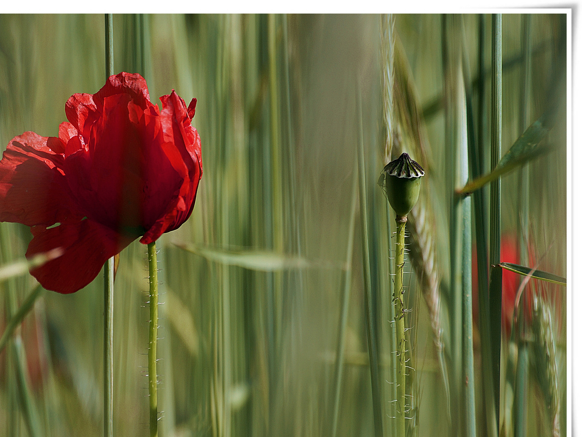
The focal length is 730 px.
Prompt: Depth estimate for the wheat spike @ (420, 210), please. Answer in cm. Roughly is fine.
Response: 22

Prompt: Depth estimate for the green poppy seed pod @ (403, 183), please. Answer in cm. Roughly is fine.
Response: 20

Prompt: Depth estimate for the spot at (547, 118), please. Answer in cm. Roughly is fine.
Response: 23

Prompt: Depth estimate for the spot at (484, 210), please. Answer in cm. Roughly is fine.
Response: 23

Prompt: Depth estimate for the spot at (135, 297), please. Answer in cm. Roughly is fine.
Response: 23

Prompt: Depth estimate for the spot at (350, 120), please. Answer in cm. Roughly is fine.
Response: 23

